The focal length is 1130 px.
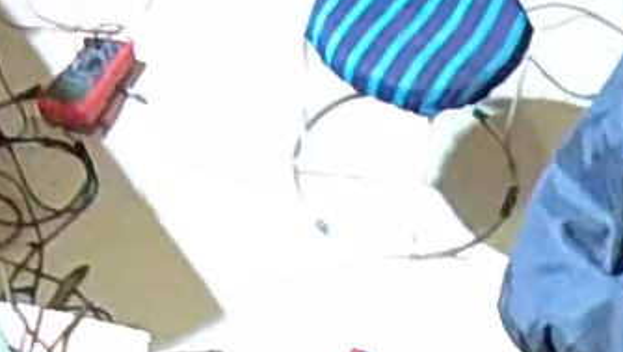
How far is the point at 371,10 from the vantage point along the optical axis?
1.477 metres

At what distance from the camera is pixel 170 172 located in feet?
5.600

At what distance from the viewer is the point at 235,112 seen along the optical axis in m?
1.787

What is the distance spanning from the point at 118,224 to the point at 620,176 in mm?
1305

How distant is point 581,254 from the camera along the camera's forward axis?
393 millimetres

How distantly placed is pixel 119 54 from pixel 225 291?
455 mm

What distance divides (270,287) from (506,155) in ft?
1.469

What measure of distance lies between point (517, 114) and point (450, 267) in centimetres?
33.3

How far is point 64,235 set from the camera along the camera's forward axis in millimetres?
1600

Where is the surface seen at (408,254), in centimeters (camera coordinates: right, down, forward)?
(13.9, 11.2, 162.3)

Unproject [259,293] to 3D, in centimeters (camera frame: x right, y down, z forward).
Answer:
(-7.2, 16.3, 157.1)

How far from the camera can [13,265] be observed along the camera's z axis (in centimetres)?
155.3

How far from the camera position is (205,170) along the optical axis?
1711 mm

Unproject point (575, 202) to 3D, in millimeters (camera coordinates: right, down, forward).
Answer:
(98, 10, 419)

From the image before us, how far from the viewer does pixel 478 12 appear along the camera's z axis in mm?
1500

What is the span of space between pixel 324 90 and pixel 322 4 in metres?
0.318

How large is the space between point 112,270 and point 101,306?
0.060 meters

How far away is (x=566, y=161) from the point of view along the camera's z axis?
1.420 feet
